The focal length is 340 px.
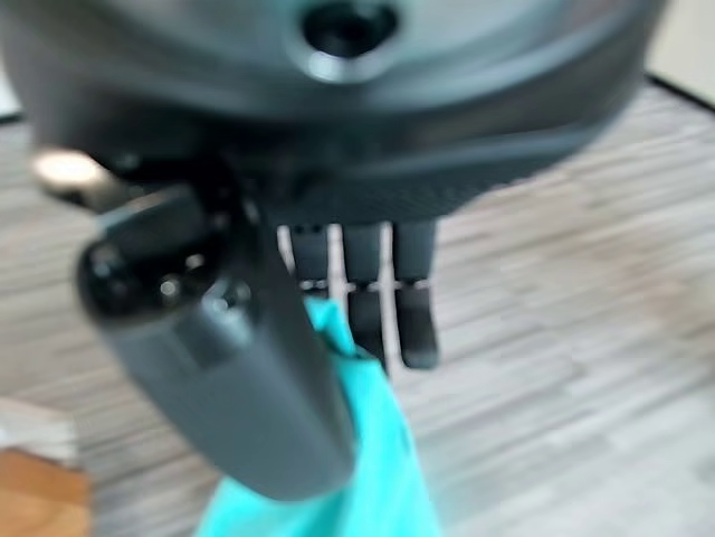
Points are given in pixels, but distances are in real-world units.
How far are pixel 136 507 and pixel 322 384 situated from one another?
2.287 ft

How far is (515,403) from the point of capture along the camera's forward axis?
0.669m

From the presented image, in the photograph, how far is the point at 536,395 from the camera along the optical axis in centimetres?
68.2

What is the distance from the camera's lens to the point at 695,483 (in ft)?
1.927

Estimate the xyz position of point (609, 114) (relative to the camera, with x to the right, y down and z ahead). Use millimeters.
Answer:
(50, -33, 66)

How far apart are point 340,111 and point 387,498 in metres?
0.153

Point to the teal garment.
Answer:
(374,471)

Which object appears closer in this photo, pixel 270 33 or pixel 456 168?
pixel 270 33

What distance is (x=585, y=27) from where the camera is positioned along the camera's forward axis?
0.052m

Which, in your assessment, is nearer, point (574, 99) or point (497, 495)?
point (574, 99)

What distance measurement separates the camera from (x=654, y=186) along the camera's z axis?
3.455 ft

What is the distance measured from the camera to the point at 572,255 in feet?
2.964

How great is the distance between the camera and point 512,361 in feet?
2.383

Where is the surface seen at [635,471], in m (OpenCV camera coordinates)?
(0.499, 0.341, 0.599)

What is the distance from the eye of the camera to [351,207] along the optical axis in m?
0.069

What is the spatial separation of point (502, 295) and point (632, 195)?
60.7 centimetres

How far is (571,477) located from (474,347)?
10.83 inches

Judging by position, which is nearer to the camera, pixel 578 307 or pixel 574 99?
pixel 574 99
